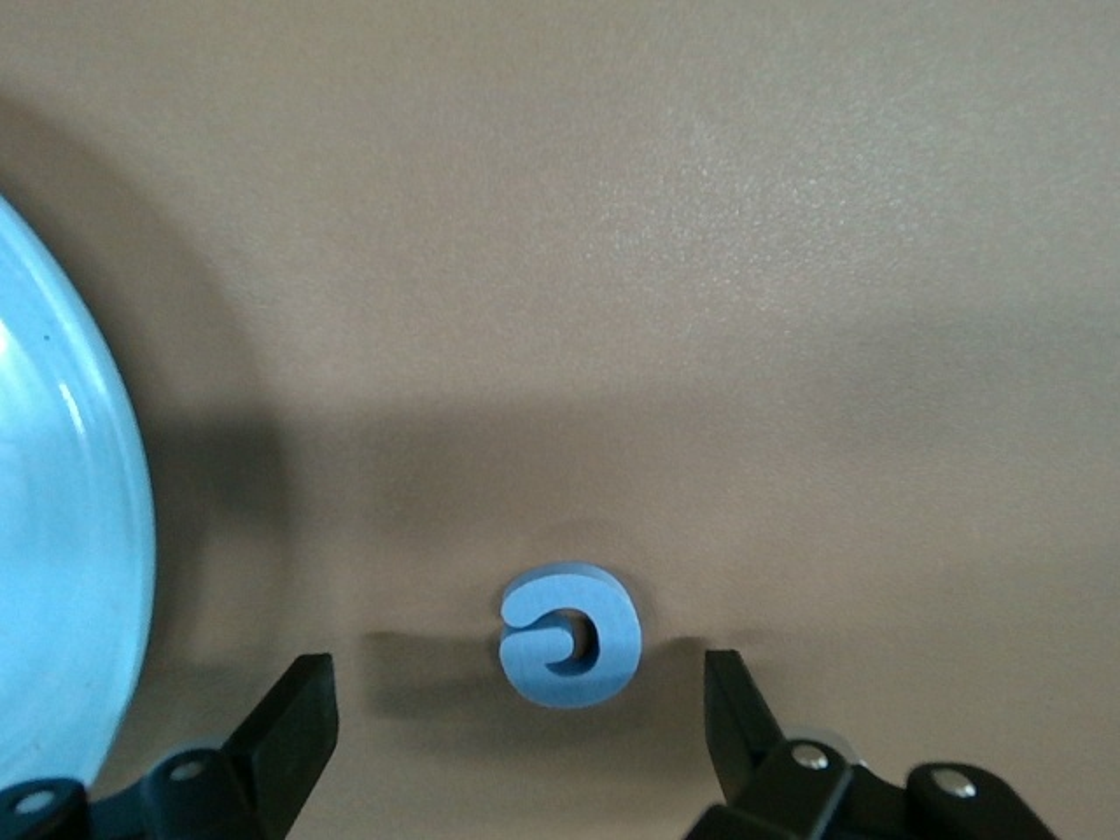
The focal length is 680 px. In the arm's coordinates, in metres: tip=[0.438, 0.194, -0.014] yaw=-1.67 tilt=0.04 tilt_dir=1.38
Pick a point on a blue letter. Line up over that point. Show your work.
Blue letter: pixel (573, 636)
Going straight down, the gripper lands at: (519, 669)
Error right in the picture ≈ 0.014 m
Error up in the picture ≈ 0.013 m
Picture right, in the arm's axes = (cos(yaw), sin(yaw)) = (cos(-1.67), sin(-1.67)) = (-0.099, -0.995)
Picture up, in the arm's axes = (-sin(yaw), cos(yaw)) = (0.995, -0.099)
Move = error right · picture right + error up · picture up = 0.014 · (-0.099, -0.995) + 0.013 · (0.995, -0.099) = (0.012, -0.015) m
Goal = tip + move = (0.438, 0.194) + (0.012, -0.015) = (0.450, 0.179) m
Distance to move = √(0.012² + (-0.015)²) = 0.019 m
Lined up before the move (within 0.02 m)? 0.019 < 0.02, so yes
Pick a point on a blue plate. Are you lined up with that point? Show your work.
Blue plate: pixel (62, 560)
Going straight down, the gripper lands at: (519, 669)
Error right in the picture ≈ -0.098 m
Error up in the picture ≈ 0.031 m
Picture right, in the arm's axes = (cos(yaw), sin(yaw)) = (cos(-1.67), sin(-1.67)) = (-0.099, -0.995)
Picture up, in the arm's axes = (-sin(yaw), cos(yaw)) = (0.995, -0.099)
Move = error right · picture right + error up · picture up = -0.098 · (-0.099, -0.995) + 0.031 · (0.995, -0.099) = (0.041, 0.094) m
Goal = tip + move = (0.438, 0.194) + (0.041, 0.094) = (0.479, 0.288) m
Distance to move = √(0.041² + 0.094²) = 0.103 m
Lined up (within 0.02 m)? 0.103 ≥ 0.02, so no
